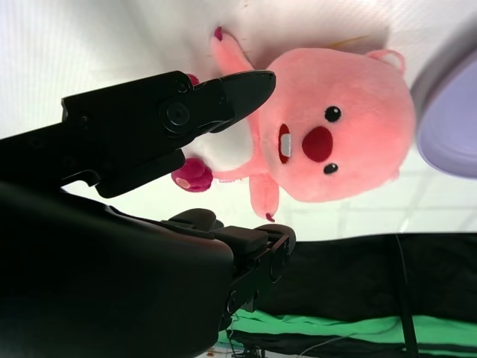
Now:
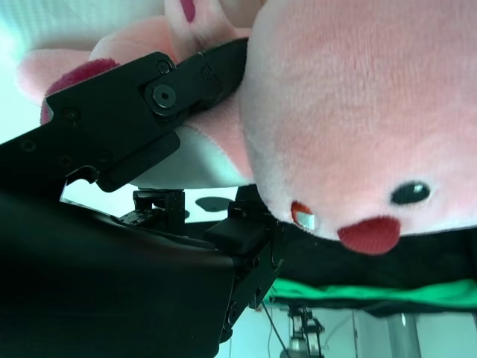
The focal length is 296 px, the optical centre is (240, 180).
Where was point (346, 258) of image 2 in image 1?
[301, 291]
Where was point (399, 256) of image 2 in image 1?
[344, 293]
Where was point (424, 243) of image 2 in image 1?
[364, 283]
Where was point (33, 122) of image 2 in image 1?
hidden
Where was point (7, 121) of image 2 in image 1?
hidden
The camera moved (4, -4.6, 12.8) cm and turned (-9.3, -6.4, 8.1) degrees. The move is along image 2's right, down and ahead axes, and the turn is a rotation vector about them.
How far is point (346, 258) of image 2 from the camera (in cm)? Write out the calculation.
In image 1: (301, 291)
Lens distortion: small
Corrected for the turn = (301, 291) rotated by (9.3, 6.4, -8.1) degrees = (345, 230)
Shift in y = 230 - 258 = -28 px
Pixels from centre = 230 - 180 = 50 px
Depth = (focal length * move down - pixels from centre * move ahead) / shift = (296 * (-4.6) - 50 * 12.8) / (-28) = (-1361.6 - 640) / (-28) = -2001.6 / (-28) = 71.5 cm
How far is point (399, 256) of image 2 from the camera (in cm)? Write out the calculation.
In image 1: (344, 293)
Lens distortion: small
Corrected for the turn = (344, 293) rotated by (9.3, 6.4, -8.1) degrees = (389, 227)
Shift in y = 227 - 256 = -29 px
Pixels from centre = 227 - 180 = 47 px
Depth = (focal length * move down - pixels from centre * move ahead) / shift = (296 * (-4.6) - 47 * 12.8) / (-29) = (-1361.6 - 601.6) / (-29) = -1963.2 / (-29) = 67.7 cm
